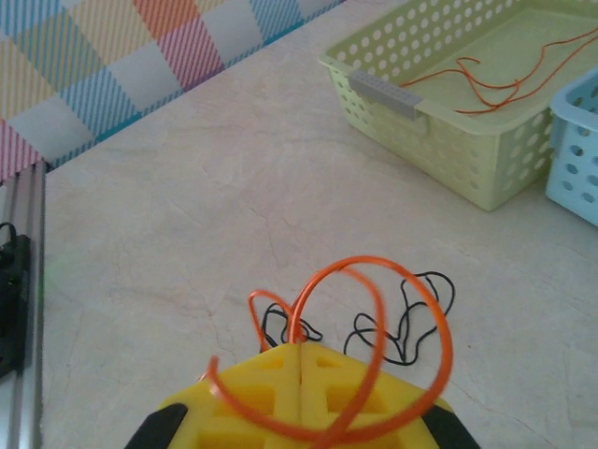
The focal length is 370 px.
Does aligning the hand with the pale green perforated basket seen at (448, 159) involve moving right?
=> Yes
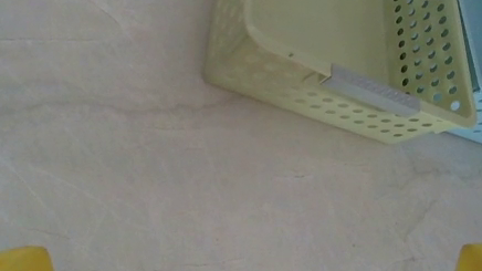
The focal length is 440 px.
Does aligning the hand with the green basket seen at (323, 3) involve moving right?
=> Yes
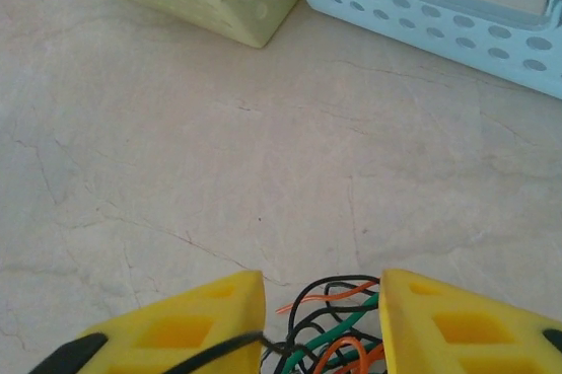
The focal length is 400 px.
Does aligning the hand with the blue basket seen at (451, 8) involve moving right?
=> Yes
